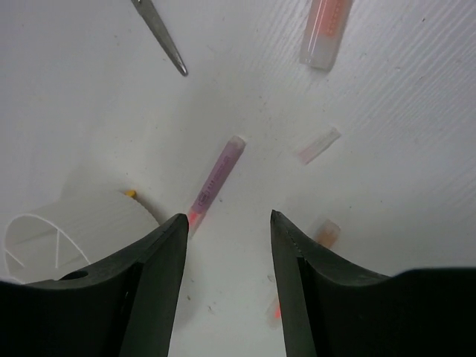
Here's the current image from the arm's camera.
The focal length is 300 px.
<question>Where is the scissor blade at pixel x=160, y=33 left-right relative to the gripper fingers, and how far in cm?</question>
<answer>5.9 to the left</answer>
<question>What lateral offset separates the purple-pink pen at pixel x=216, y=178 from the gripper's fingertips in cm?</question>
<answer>1.5 to the left</answer>
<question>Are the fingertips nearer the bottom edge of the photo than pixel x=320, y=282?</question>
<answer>no</answer>
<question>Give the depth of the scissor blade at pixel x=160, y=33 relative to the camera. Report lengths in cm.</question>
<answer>24.0</answer>
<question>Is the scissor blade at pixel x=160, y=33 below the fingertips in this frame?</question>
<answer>no</answer>
